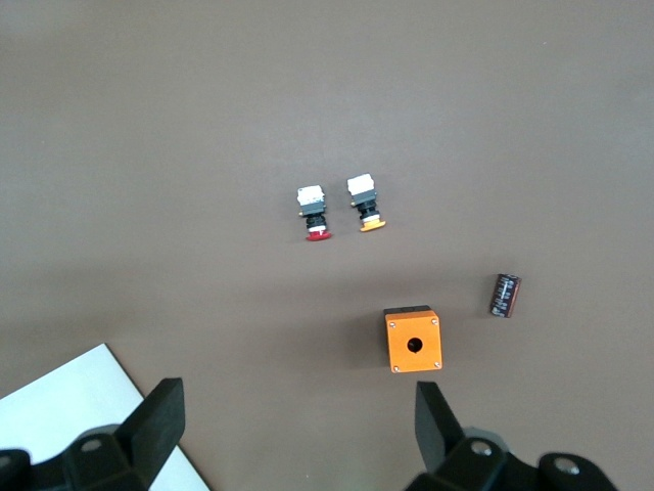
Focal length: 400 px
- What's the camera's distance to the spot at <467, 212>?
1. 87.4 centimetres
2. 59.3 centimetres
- 2
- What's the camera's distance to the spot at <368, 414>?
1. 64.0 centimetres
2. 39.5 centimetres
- 1
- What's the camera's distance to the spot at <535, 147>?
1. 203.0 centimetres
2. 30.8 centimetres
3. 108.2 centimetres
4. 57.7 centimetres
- 4
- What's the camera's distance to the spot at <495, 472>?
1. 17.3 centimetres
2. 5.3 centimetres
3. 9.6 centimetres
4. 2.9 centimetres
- 3
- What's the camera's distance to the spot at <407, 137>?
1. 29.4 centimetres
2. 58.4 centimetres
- 2
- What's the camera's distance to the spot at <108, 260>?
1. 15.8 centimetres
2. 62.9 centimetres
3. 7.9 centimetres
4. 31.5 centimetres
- 2
